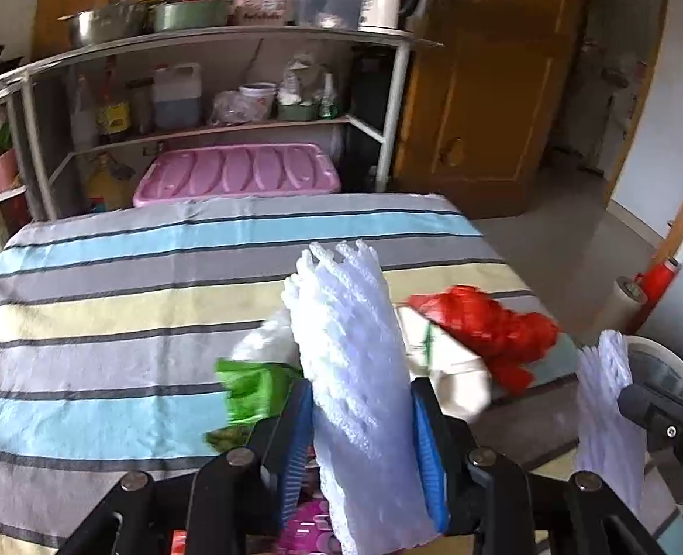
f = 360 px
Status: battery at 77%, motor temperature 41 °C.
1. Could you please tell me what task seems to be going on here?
A gripper seems to be picking up or moving a piece of white, net-like material above a covered surface.
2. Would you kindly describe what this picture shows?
A black gripper with blue pads holds a white, net-like item over a striped cloth with crumpled bags on it, with a storage rack and a wooden door in the background.
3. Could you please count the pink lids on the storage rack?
There is one pink lid on the storage rack.
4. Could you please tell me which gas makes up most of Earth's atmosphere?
Nitrogen makes up most of Earth's atmosphere.
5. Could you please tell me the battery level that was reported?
77%
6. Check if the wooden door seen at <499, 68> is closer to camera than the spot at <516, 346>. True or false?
false
